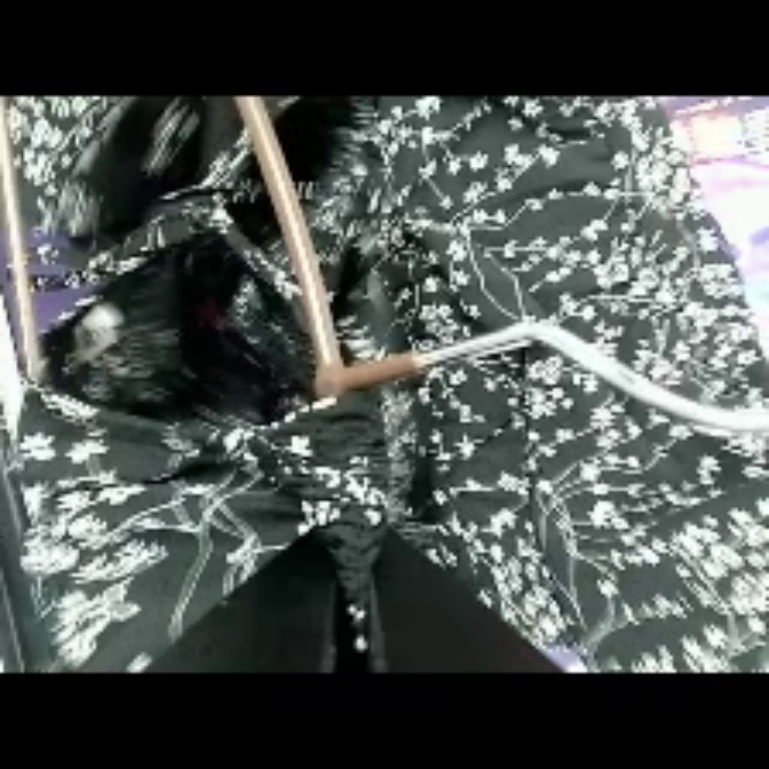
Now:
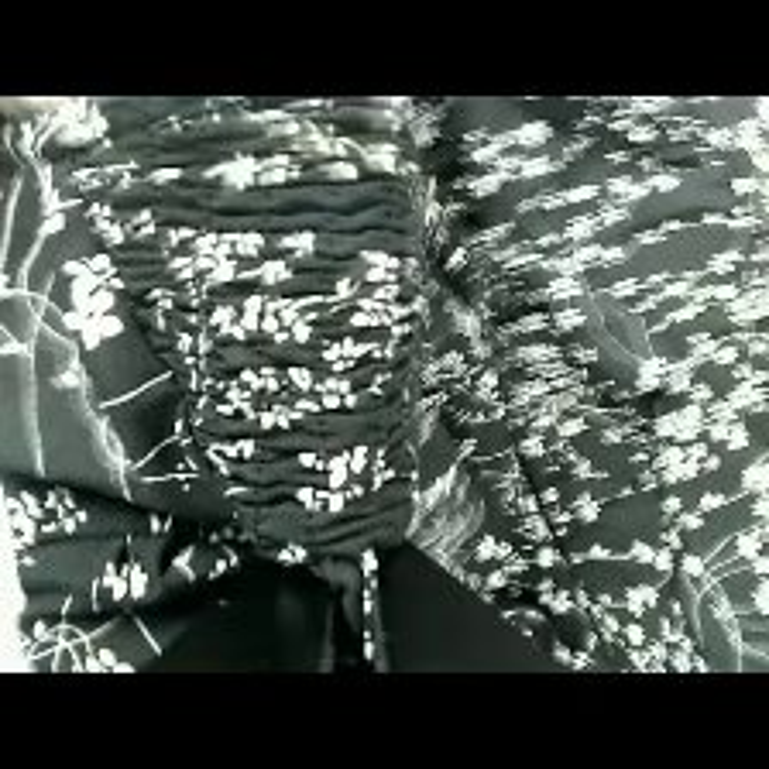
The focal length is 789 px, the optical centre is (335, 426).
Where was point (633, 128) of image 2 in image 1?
[530, 108]
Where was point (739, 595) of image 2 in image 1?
[579, 513]
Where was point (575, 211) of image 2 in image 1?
[473, 177]
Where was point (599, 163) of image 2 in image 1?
[499, 137]
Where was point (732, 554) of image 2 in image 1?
[576, 478]
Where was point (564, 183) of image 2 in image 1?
[469, 154]
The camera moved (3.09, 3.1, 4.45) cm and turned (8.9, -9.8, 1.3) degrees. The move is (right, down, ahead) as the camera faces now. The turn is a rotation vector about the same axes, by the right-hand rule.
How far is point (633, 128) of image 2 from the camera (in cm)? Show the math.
Same point in image 1: (530, 108)
Lens distortion: small
Without the rotation = (530, 108) rotated by (-8.9, 9.8, -1.3) degrees = (661, 224)
Parallax in y = 224 - 128 = 96 px
Pixels from centre = 224 - 426 = -202 px
Depth = (focal length · move down - pixels from centre · move ahead) / parallax = (789 · 3.1 - (-202) · 4.45) / 96 = (2445.9 - (-898.9)) / 96 = 3344.8 / 96 = 34.8 cm
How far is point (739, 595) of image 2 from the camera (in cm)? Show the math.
Same point in image 1: (579, 513)
Lens distortion: small
Without the rotation = (579, 513) rotated by (-8.9, 9.8, -1.3) degrees = (751, 644)
Parallax in y = 644 - 595 = 49 px
Pixels from centre = 644 - 426 = 218 px
Depth = (focal length · move down - pixels from centre · move ahead) / parallax = (789 · 3.1 - 218 · 4.45) / 49 = (2445.9 - 970.1) / 49 = 1475.8 / 49 = 30.1 cm
